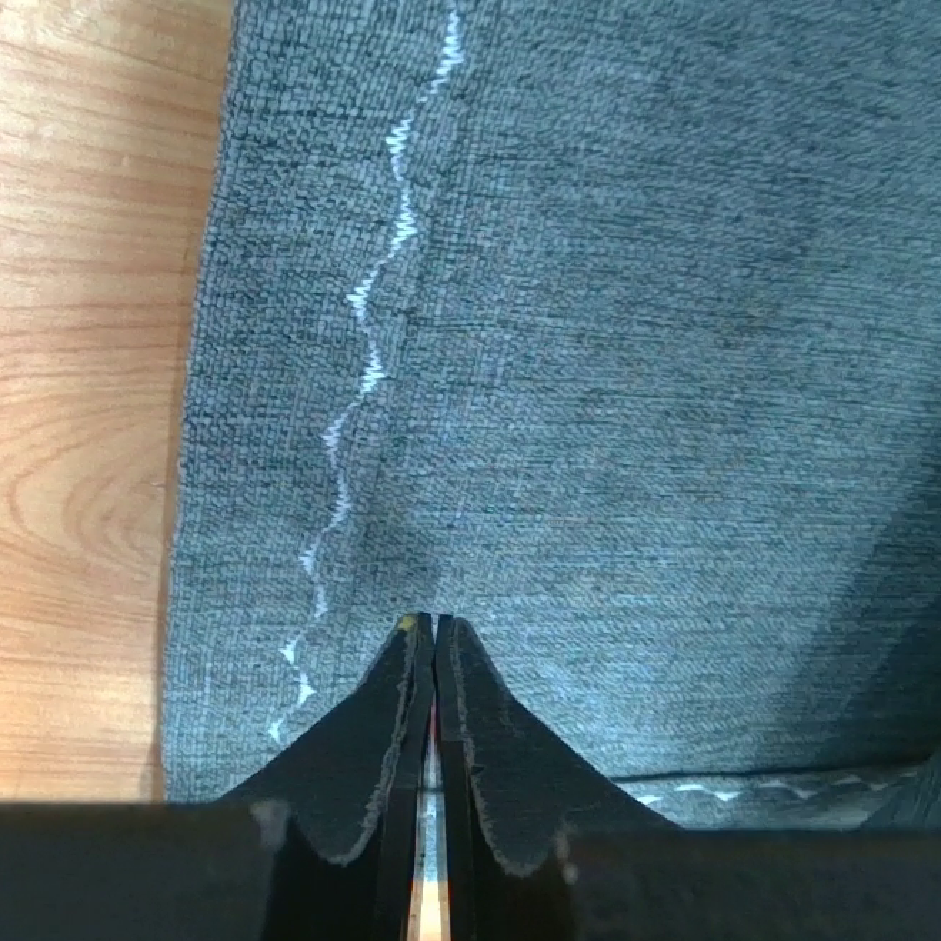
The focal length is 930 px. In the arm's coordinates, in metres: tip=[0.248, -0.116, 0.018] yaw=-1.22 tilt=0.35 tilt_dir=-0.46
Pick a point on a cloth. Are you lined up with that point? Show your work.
Cloth: at (733, 304)
Where the gripper would land: (418, 597)
Error right in the picture ≈ 0.048 m
Error up in the picture ≈ 0.050 m
Picture right, in the arm's axes = (cos(yaw), sin(yaw)) = (cos(-1.22), sin(-1.22)) = (0.344, -0.939)
Picture up, in the arm's axes = (-sin(yaw), cos(yaw)) = (0.939, 0.344)
Move = error right × picture right + error up × picture up = 0.048 × (0.344, -0.939) + 0.050 × (0.939, 0.344) = (0.063, -0.028) m
Goal = tip + move = (0.248, -0.116) + (0.063, -0.028) = (0.311, -0.144) m
Length of the move = √(0.063² + (-0.028)²) = 0.069 m
Lined up (within 0.02 m)? 0.069 ≥ 0.02, so no
